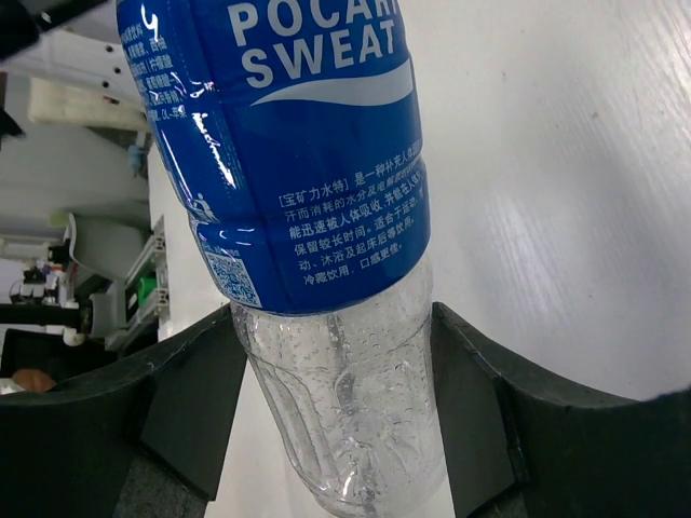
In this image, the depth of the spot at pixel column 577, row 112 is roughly twenty-six centimetres.
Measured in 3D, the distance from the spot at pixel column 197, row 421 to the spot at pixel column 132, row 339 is one hundred ten centimetres.
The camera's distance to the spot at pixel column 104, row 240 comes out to two hundred forty-six centimetres.
